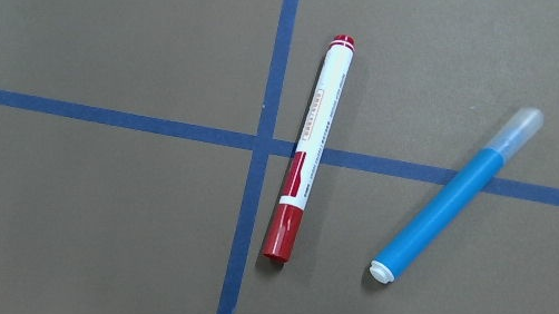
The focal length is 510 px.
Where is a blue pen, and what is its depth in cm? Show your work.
Location: (457, 194)
Edges: (375, 278), (538, 109)
Apparent size = sqrt((538 - 375)^2 + (278 - 109)^2) = 235 px
Physical size ≈ 13.6 cm
Distance from the camera = focal length * physical size / apparent size = 510 * 13.6 / 235 = 29.5 cm
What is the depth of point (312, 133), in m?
0.298
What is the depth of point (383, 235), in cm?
29.4
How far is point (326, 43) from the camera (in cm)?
32.6
